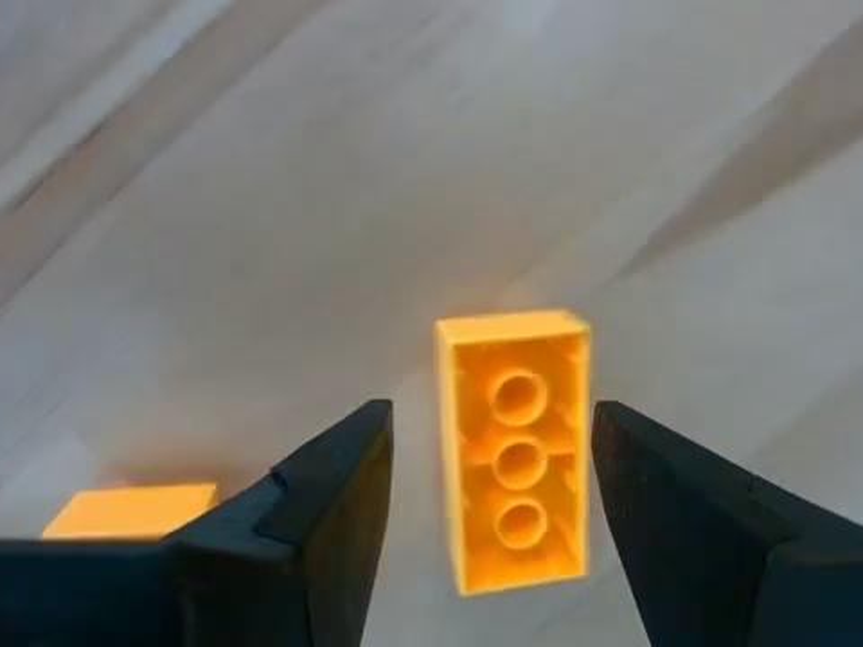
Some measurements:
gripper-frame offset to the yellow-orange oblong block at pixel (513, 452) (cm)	right 0; down 2; forward 2
